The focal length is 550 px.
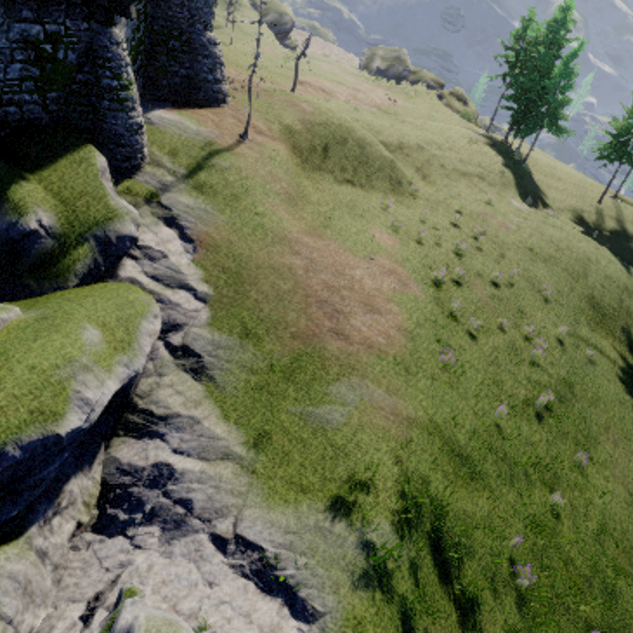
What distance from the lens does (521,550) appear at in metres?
17.0

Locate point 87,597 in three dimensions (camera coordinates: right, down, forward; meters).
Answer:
(-4.64, 5.78, 12.10)

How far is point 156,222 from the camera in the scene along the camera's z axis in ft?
71.4

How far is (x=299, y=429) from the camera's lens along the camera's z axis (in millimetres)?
15934

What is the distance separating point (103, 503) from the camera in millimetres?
14899

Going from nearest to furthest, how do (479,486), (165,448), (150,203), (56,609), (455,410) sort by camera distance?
1. (56,609)
2. (165,448)
3. (479,486)
4. (455,410)
5. (150,203)

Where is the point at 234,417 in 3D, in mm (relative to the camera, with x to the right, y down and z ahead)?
(-2259, 2880, 16371)

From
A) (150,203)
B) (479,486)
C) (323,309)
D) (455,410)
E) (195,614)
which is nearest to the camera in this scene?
(195,614)

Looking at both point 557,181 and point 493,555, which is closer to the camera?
point 493,555

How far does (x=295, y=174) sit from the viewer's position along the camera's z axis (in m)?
29.1

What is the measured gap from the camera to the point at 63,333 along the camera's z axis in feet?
48.0

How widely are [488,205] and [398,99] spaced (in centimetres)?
2643

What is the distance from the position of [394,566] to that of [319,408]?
505cm

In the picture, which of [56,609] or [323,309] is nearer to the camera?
[56,609]

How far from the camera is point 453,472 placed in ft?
55.6

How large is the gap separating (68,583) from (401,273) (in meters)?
16.6

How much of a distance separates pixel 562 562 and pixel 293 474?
32.7 ft

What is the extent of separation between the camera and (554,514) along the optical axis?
62.6 feet

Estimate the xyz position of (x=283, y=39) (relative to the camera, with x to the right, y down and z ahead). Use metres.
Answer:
(-4.28, -39.11, 78.06)

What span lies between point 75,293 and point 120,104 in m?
8.55

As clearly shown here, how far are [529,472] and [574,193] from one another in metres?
37.8

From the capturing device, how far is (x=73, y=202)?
19.5 meters

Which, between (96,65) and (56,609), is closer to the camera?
(56,609)
